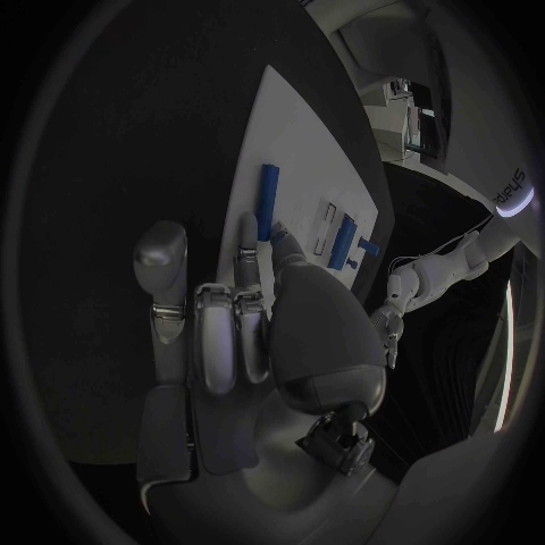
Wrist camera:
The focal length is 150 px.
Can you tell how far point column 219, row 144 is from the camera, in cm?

The camera is 9.1 centimetres from point column 219, row 144.

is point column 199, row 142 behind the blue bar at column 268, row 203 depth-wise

no

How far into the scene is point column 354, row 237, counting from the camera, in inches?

Somewhere near 10.5 inches.

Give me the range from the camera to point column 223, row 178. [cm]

Depth: 10.3 centimetres.

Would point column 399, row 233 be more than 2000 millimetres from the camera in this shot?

no

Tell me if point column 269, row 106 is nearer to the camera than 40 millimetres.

no

